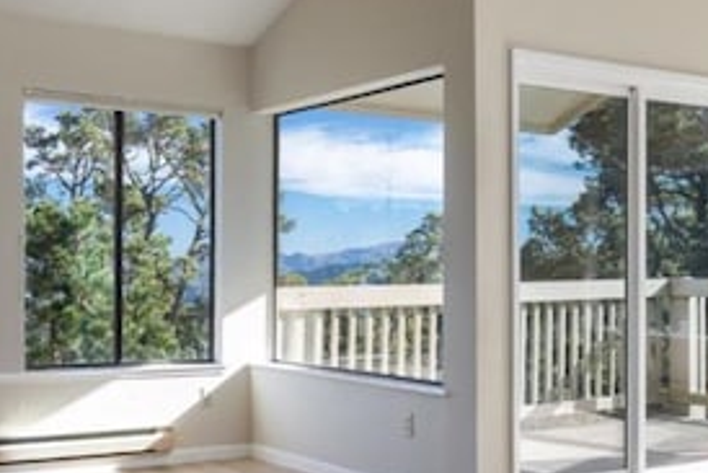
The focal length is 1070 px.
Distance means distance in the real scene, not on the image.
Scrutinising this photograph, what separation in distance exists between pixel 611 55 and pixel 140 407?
3178 millimetres

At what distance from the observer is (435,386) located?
5.10 meters

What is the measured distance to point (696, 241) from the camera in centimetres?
573

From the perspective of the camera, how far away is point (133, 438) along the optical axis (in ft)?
19.5

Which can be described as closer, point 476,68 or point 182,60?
point 476,68

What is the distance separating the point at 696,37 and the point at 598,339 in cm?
166

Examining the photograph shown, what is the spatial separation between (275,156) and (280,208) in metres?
0.33

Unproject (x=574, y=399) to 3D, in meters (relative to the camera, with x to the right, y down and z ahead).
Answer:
(1.06, 0.79, 5.24)

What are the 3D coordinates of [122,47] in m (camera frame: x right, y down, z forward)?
(-1.33, -1.08, 6.10)

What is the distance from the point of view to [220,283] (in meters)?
6.38

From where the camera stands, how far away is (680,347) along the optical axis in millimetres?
5651

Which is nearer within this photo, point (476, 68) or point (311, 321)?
point (476, 68)

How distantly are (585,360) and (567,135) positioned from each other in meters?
1.09

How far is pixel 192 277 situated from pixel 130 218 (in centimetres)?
52

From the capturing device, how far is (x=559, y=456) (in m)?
5.19

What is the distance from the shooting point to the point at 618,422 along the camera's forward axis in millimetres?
5396

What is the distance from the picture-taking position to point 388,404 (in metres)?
5.33

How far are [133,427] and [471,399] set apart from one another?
2.17 metres

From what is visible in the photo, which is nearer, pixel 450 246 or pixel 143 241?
pixel 450 246

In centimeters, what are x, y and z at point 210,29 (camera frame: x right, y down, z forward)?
(-84, -121, 625)

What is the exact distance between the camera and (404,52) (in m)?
5.25
